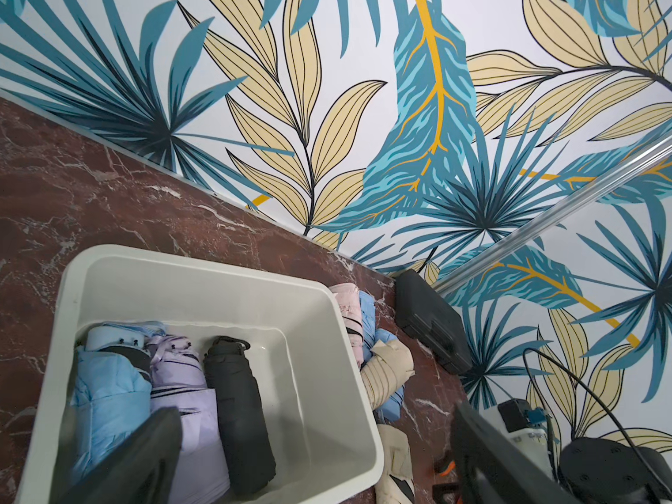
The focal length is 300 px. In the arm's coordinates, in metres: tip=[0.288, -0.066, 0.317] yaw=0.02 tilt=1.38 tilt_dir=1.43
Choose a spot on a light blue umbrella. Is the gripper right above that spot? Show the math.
Light blue umbrella: pixel (105, 398)
Where the gripper would land: below the picture
Gap right in the picture ~ -0.034 m
Gap up in the picture ~ 0.079 m
Picture right, in the arm's axes = (cos(yaw), sin(yaw)) = (cos(0.02), sin(0.02)) = (1.000, 0.020)
Picture up, in the arm's axes = (-sin(yaw), cos(yaw)) = (-0.020, 1.000)
Move = gap right * picture right + gap up * picture up = -0.034 * (1.000, 0.020) + 0.079 * (-0.020, 1.000) = (-0.036, 0.078) m
New position = tip + move = (0.288, -0.066) + (-0.036, 0.078) = (0.252, 0.012) m
Length of the move = sqrt((-0.036)**2 + 0.078**2) = 0.086 m
Lined up (within 0.02 m)? 0.086 >= 0.02, so no
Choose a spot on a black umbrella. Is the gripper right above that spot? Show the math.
Black umbrella: pixel (237, 407)
Where the gripper would land: below the picture
Gap right in the picture ~ 0.098 m
Gap up in the picture ~ 0.108 m
Picture right, in the arm's axes = (cos(yaw), sin(yaw)) = (cos(0.02), sin(0.02)) = (1.000, 0.020)
Picture up, in the arm's axes = (-sin(yaw), cos(yaw)) = (-0.020, 1.000)
Move = gap right * picture right + gap up * picture up = 0.098 * (1.000, 0.020) + 0.108 * (-0.020, 1.000) = (0.096, 0.110) m
New position = tip + move = (0.288, -0.066) + (0.096, 0.110) = (0.384, 0.044) m
Length of the move = sqrt(0.096**2 + 0.110**2) = 0.146 m
Lined up (within 0.02 m)? 0.146 >= 0.02, so no
